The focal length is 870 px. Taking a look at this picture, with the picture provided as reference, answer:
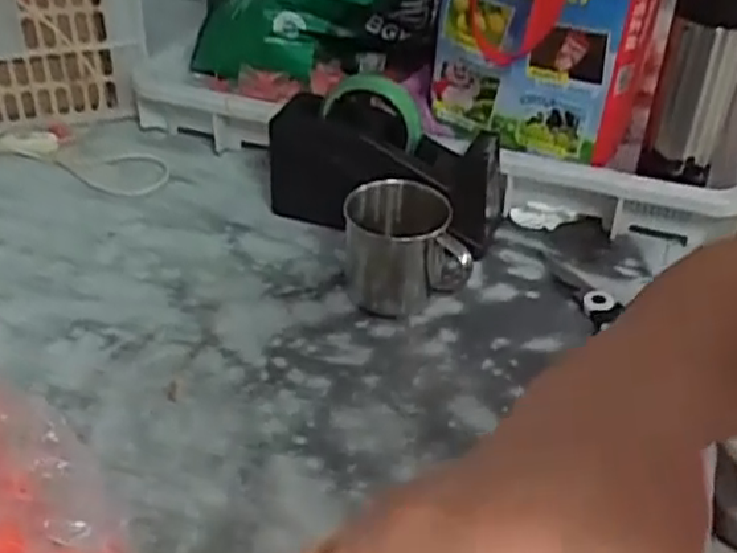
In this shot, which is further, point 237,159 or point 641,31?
point 237,159

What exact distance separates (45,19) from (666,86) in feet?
1.91

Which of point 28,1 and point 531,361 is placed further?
point 28,1

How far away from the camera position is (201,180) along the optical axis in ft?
2.76

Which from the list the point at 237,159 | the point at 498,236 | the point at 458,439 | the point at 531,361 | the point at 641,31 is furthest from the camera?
the point at 237,159

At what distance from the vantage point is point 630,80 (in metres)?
0.76

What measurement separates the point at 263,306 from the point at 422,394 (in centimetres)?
15.5

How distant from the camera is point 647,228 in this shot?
77.3 cm

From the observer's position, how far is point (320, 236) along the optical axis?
2.538ft

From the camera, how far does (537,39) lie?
0.72 metres

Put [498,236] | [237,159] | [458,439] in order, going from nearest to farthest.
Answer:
[458,439]
[498,236]
[237,159]

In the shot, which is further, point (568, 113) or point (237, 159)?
point (237, 159)

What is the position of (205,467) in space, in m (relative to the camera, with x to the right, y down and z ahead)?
(-0.104, 0.122, 0.557)

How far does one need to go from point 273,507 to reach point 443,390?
15.4 centimetres

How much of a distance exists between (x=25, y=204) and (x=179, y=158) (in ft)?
0.50

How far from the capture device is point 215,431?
0.58 metres

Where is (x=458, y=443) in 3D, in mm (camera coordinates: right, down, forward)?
(61, 113, 582)

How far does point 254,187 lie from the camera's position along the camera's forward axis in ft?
2.74

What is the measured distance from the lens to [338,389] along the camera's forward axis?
612 millimetres

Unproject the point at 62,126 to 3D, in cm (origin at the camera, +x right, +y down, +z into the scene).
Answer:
(-31.1, -15.3, 89.7)

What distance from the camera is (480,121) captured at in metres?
0.80

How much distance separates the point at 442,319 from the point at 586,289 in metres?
0.13

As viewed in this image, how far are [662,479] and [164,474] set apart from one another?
344 mm
